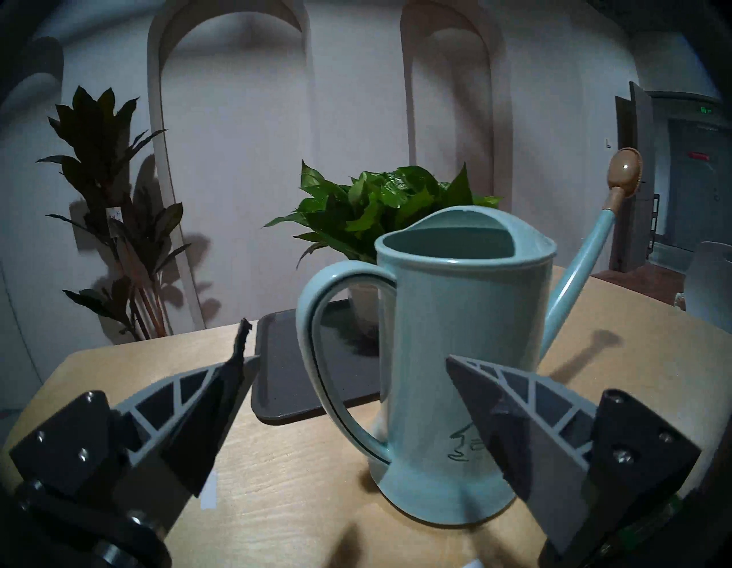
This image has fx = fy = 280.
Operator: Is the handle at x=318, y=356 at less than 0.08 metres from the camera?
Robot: No.
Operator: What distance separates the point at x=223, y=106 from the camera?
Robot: I'd estimate 137.5 centimetres.
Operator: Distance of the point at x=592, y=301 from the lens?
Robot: 54.7 centimetres or so.
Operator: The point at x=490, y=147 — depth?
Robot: About 197.6 centimetres.
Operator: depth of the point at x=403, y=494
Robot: 19.5 centimetres or so.
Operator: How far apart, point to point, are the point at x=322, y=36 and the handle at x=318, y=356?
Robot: 173.7 centimetres
